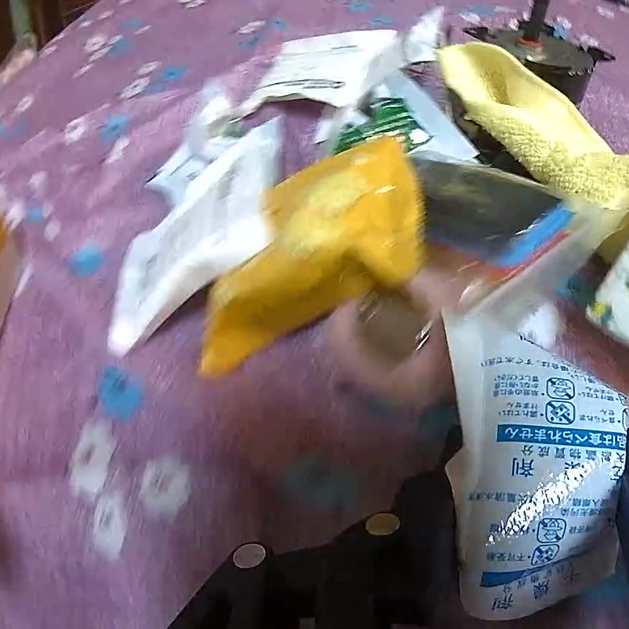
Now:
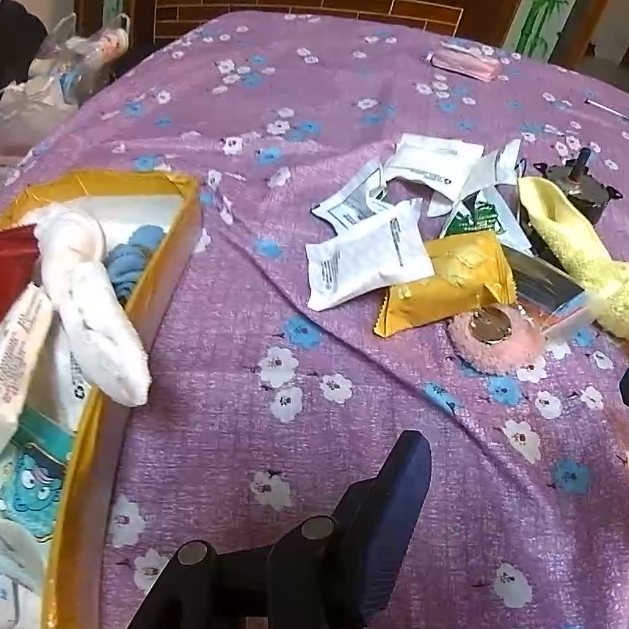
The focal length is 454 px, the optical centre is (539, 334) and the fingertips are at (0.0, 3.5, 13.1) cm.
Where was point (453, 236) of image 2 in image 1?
[322, 164]
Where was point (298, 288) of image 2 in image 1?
[116, 311]
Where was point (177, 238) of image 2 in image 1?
out of view
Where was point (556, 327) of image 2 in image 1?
[510, 288]
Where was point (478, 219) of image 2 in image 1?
[376, 126]
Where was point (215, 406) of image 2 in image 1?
[39, 543]
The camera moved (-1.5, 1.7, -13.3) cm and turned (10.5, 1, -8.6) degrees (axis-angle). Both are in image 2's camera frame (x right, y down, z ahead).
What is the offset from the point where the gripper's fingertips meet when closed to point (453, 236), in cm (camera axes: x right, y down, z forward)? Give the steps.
In image 1: (322, 164)
Lens distortion: too large to triangulate
Estimated depth ≈ 27.3 cm
Right of the camera ≈ -5.3 cm
Down from the camera ≈ -6.1 cm
Offset = (right, down, depth) − fingertips = (-5.3, -6.1, 27.3) − (0.0, 3.5, 13.1) = (-5.3, -9.6, 14.2) cm
Between the fingers? no
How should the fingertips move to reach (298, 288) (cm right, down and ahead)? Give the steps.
In image 1: (116, 311)
Lens distortion: too large to triangulate
Estimated depth ≈ 24.6 cm
Right of the camera ≈ -14.6 cm
Down from the camera ≈ -2.8 cm
Offset = (right, down, depth) − fingertips = (-14.6, -2.8, 24.6) − (0.0, 3.5, 13.1) = (-14.6, -6.3, 11.5) cm
Between the fingers? no
